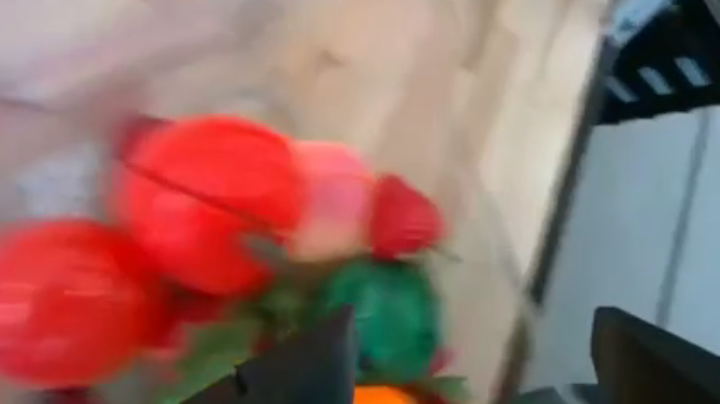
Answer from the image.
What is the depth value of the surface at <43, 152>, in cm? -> about 21.1 centimeters
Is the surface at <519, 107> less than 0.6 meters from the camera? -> yes
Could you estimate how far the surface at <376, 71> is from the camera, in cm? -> about 29.0 centimeters
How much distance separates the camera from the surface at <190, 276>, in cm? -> about 17.6 centimeters
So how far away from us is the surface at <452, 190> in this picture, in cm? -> about 31.4 centimeters
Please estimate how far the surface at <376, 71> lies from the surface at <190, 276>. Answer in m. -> about 0.159 meters
